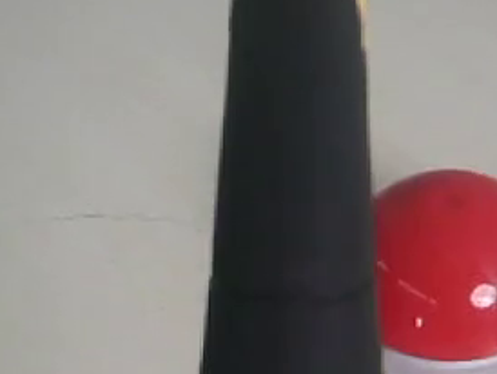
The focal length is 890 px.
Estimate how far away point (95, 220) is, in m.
0.469
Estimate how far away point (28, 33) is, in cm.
58.7
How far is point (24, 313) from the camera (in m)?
0.436
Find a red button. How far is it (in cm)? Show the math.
Location: (470, 265)
Opposite edges: (469, 172), (474, 357)
Size in pixels = sqrt((474 - 469)**2 + (357 - 172)**2) = 185 px
Real size ~ 7.4 cm
Distance = focal length * real size / size in pixels = 890 * 7.4 / 185 = 35.6 cm
